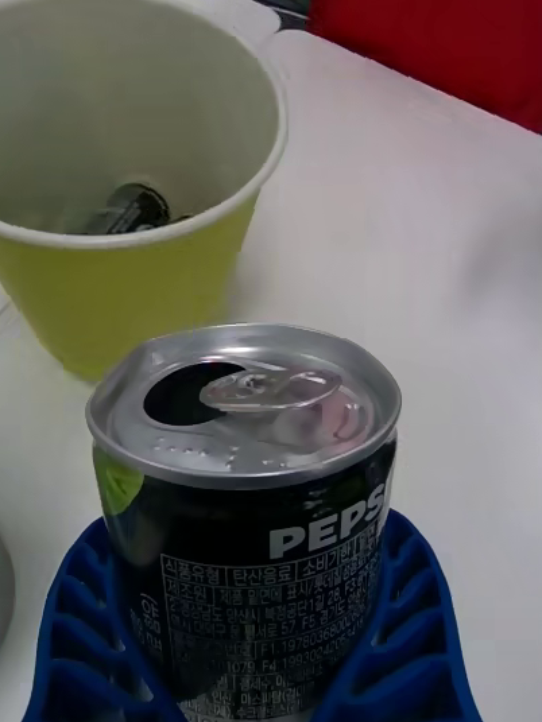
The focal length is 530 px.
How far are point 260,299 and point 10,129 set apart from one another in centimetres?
24.9

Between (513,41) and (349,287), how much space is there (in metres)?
0.388

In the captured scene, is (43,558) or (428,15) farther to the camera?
(428,15)

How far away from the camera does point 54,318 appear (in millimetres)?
318

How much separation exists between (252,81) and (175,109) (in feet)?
0.274

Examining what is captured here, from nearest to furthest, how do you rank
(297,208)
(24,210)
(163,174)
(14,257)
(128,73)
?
(14,257)
(128,73)
(24,210)
(163,174)
(297,208)

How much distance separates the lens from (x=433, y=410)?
0.478m

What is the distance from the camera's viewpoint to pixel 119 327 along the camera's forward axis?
32.2 centimetres

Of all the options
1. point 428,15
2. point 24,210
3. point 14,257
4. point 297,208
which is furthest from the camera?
point 428,15

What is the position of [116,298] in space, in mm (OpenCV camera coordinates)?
(-84, -34, 285)

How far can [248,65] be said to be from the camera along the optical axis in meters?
0.324

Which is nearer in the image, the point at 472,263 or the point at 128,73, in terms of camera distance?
the point at 128,73

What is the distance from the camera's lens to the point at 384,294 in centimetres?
52.7

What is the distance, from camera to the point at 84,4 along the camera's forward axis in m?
0.322

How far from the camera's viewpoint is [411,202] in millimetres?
590

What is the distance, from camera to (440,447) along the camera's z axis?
1.521 feet

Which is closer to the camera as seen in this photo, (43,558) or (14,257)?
(14,257)

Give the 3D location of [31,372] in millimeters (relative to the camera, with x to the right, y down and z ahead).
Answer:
(-200, 10, 437)

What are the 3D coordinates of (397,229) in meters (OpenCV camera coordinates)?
(0.135, -0.142, 0.569)

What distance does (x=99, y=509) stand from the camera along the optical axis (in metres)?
0.398

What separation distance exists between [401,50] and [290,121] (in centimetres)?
20.0

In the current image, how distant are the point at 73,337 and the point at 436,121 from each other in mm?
545

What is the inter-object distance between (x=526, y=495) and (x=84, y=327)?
1.251ft
